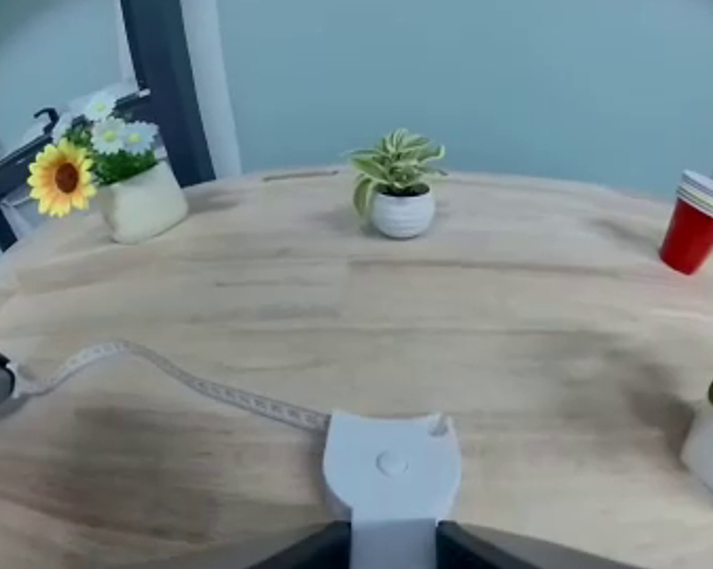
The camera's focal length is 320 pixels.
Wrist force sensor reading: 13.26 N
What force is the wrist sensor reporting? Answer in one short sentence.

The wrist sensor reports a force of 13.26 N.

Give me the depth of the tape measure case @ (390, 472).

roughly 102mm

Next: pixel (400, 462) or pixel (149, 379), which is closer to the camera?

pixel (400, 462)

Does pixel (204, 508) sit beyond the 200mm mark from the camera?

no

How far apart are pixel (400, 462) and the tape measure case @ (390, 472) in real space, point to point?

roughly 6mm

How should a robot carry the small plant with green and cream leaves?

Upright, holding its pot

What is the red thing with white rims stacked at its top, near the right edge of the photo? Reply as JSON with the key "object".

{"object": "stack of cups"}

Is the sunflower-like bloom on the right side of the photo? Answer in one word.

No

